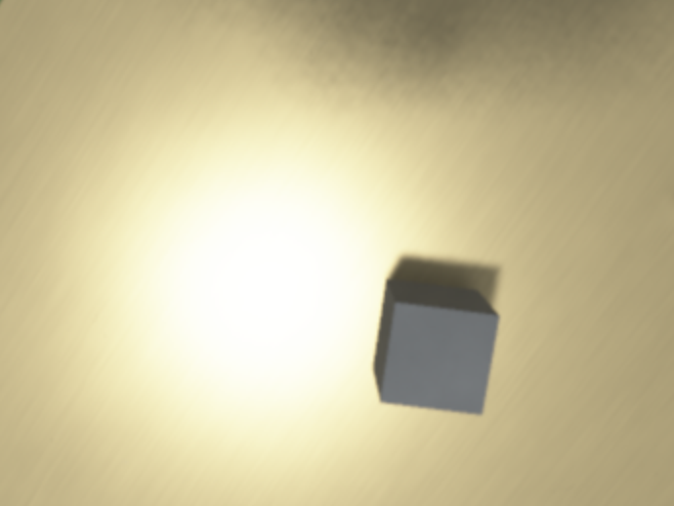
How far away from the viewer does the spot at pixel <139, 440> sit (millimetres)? 403
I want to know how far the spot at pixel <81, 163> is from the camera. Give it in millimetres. 375
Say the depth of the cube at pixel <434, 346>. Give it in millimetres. 351
